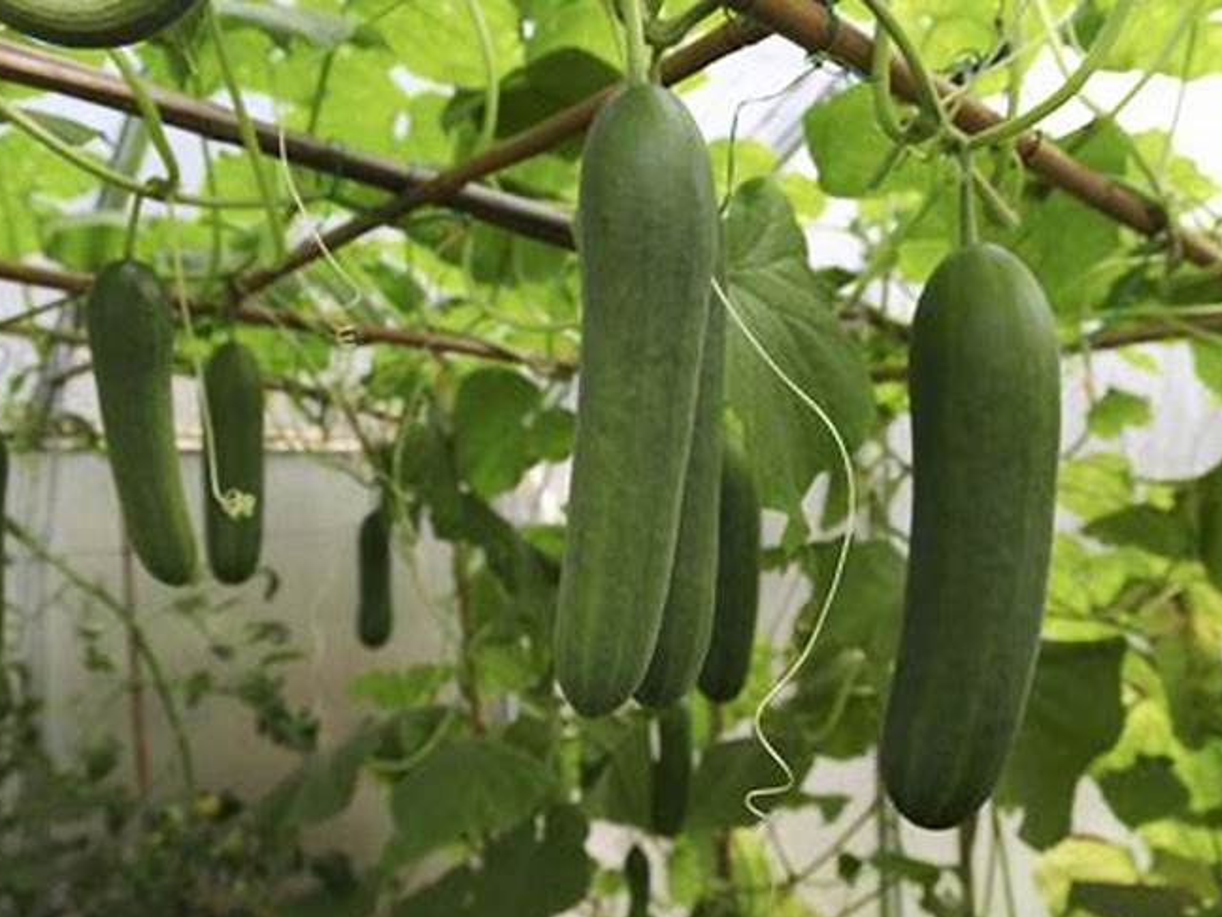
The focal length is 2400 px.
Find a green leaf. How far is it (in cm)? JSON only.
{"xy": [791, 346], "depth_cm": 96.1}
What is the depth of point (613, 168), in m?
0.73
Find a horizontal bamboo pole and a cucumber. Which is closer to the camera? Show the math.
Horizontal bamboo pole: at (508, 151), depth ≈ 105.3 cm
Cucumber: at (634, 385), depth ≈ 71.7 cm
Depths: 71.7 < 105.3
Answer: cucumber
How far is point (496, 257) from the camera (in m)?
1.55
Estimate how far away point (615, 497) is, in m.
0.72
